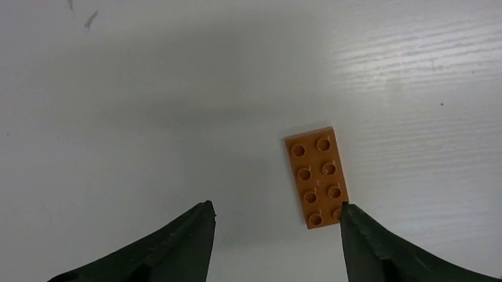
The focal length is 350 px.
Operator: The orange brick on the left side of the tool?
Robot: Nope.
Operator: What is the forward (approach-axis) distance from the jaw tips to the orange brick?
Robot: 61 mm.
